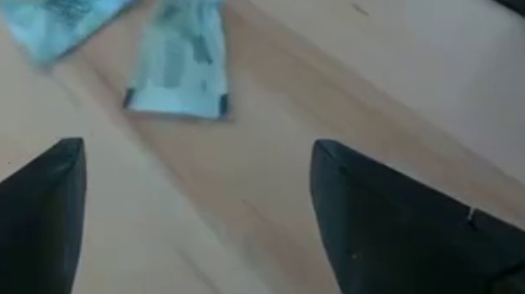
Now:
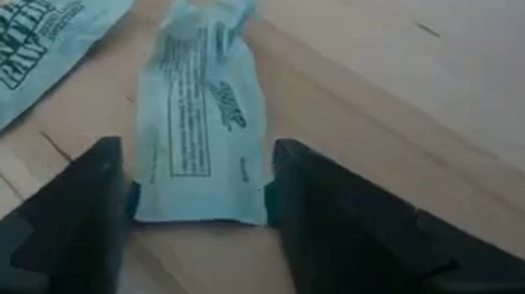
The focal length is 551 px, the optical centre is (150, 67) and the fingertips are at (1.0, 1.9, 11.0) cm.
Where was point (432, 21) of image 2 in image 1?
[365, 3]
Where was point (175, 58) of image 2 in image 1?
[170, 18]
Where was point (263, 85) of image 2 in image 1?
[227, 38]
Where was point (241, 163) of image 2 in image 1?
[202, 82]
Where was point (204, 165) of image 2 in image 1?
[177, 81]
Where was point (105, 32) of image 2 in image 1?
out of view
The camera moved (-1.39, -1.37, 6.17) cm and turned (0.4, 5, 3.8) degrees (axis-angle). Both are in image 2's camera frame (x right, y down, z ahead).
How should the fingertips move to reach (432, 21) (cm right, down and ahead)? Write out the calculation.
In image 1: (365, 3)
Lens distortion: small
With the camera's turn undone = (365, 3) rotated by (-0.4, -5, -3.8) degrees = (307, -3)
Disparity in x = 307 - 432 = -125 px
Pixels from centre = 307 - 150 = 157 px
Depth = (focal length * move right - pixels from centre * move ahead) / disparity = (551 * (-1.39) - 157 * 6.17) / (-125) = (-765.89 - 968.69) / (-125) = -1734.58 / (-125) = 13.9 cm
Right of the camera = (x - centre x) * depth / focal length = (432 - 150) * 13.9 / 551 = 7.1 cm
Down from the camera = (y - centre y) * depth / focal length = (21 - 67) * 13.9 / 551 = -1.2 cm
Offset = (right, down, depth) - fingertips = (7.1, -1.2, 13.9) - (1.0, 1.9, 11.0) = (6.1, -3.1, 2.9) cm
Is that point where the fingertips would close? no
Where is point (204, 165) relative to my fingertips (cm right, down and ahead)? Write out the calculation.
In image 1: (177, 81)
Lens distortion: small
With the camera's turn undone = (177, 81) rotated by (-0.4, -5, -3.8) degrees = (130, 85)
Disparity in y = 85 - 165 = -80 px
Pixels from centre = 85 - 67 = 18 px
Depth = (focal length * move down - pixels from centre * move ahead) / disparity = (551 * (-1.37) - 18 * 6.17) / (-80) = (-754.87 - 111.06) / (-80) = -865.93 / (-80) = 10.8 cm
Right of the camera = (x - centre x) * depth / focal length = (204 - 150) * 10.8 / 551 = 1.1 cm
Down from the camera = (y - centre y) * depth / focal length = (165 - 67) * 10.8 / 551 = 1.9 cm
Offset = (right, down, depth) - fingertips = (1.1, 1.9, 10.8) - (1.0, 1.9, 11.0) = (0.1, 0.0, -0.2) cm
Is that point where the fingertips would close? yes
